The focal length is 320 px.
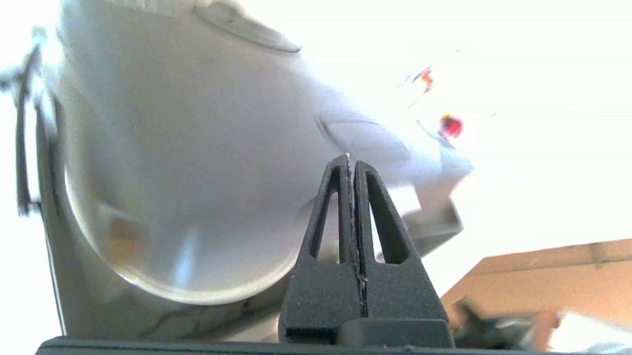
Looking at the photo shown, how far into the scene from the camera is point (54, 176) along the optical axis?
231 millimetres

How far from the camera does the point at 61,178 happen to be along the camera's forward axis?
0.760 ft

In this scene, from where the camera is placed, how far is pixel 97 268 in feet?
0.765

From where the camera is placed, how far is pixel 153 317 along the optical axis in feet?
0.809

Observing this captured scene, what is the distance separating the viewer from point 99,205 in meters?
0.240

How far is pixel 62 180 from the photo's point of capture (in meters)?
0.232

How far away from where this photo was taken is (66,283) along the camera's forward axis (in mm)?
223

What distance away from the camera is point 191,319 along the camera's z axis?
10.23 inches
